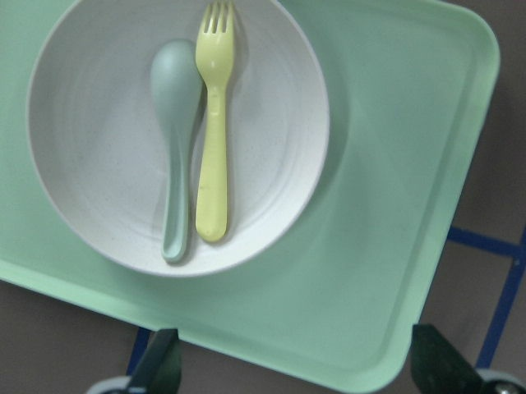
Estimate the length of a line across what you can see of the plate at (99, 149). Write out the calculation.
Actual span ≈ 19.4 cm
Opposite edges: (29, 138), (328, 138)
Span in the image = 328 − 29 = 299 px
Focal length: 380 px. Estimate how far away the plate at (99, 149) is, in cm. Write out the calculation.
Distance from the camera = focal length × actual span / span in the image = 380 × 19.4 / 299 = 24.7 cm
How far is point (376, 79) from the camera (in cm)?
26.2
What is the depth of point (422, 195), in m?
0.264
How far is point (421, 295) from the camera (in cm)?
26.3
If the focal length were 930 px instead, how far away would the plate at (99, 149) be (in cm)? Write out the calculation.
Distance from the camera = focal length × actual span / span in the image = 930 × 19.4 / 299 = 60.3 cm
